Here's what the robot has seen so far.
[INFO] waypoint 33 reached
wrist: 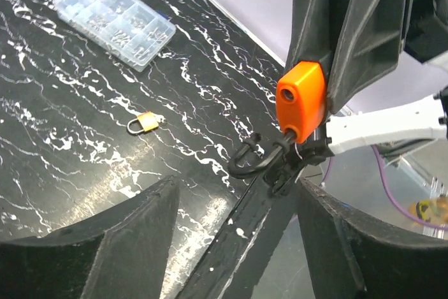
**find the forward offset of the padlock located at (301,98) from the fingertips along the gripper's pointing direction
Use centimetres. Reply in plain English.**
To be level with the padlock located at (301,98), the gripper must still advance 3.5 cm.

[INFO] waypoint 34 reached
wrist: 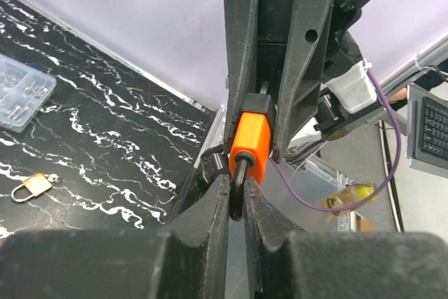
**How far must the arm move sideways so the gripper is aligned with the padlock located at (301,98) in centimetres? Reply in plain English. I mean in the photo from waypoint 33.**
The side offset from the fingertips to the padlock located at (301,98) works out to 3.6 cm to the right.

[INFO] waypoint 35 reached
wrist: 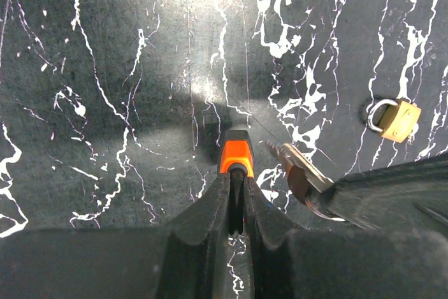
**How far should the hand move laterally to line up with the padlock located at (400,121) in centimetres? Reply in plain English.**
To be in line with the padlock located at (400,121), the fingertips should slide 15.0 cm to the right.

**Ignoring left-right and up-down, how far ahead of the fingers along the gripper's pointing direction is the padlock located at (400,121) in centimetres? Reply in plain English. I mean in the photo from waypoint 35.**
For the fingertips to be even with the padlock located at (400,121), the arm must advance 9.9 cm.

